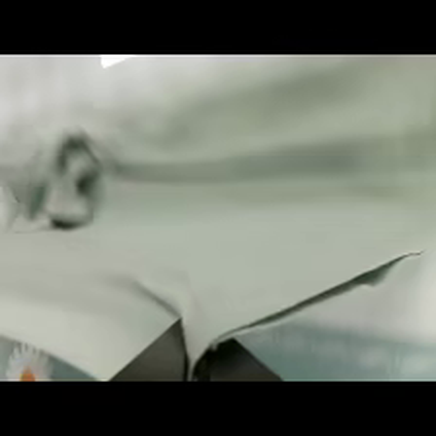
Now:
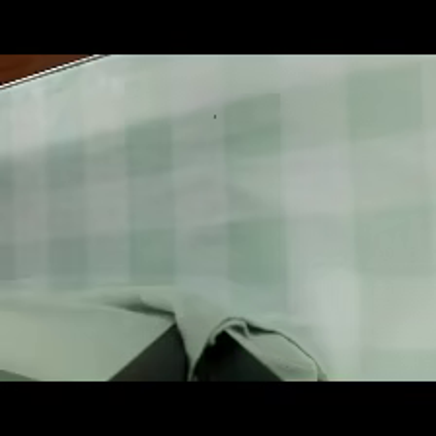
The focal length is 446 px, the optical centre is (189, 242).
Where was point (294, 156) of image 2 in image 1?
out of view
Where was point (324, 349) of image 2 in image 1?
out of view
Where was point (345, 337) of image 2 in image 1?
out of view
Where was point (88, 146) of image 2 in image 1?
out of view
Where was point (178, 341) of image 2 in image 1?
on the gripper
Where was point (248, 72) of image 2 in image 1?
out of view
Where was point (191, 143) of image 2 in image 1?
out of view
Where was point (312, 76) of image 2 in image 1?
out of view
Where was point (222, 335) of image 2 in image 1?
on the gripper
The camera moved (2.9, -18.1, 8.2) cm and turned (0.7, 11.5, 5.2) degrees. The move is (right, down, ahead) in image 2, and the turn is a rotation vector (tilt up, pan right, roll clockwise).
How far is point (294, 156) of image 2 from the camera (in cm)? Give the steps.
In image 1: out of view, so can't triangulate
Depth by eye: about 28.1 cm
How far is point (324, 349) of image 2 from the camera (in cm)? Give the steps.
In image 1: out of view, so can't triangulate
Depth by eye: about 27.1 cm
